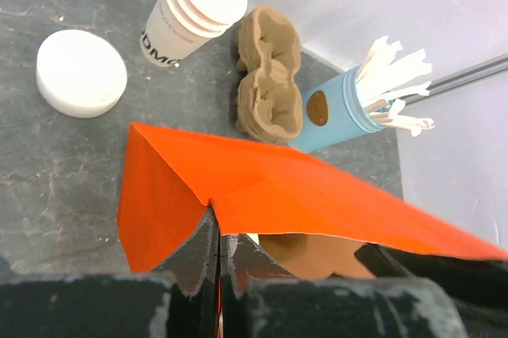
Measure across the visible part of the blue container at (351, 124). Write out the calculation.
Real size ~ 9.5 cm
Edges: (315, 87), (338, 141)
Size in the image = sqrt((338 - 315)**2 + (141 - 87)**2) = 59 px
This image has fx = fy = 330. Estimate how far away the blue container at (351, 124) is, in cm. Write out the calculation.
Depth = focal length * real size / size in the image = 330 * 9.5 / 59 = 53.1 cm
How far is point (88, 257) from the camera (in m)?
0.36
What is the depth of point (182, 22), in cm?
36.7
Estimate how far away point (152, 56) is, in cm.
45.0
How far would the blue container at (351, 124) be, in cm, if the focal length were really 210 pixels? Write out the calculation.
Depth = focal length * real size / size in the image = 210 * 9.5 / 59 = 33.8 cm
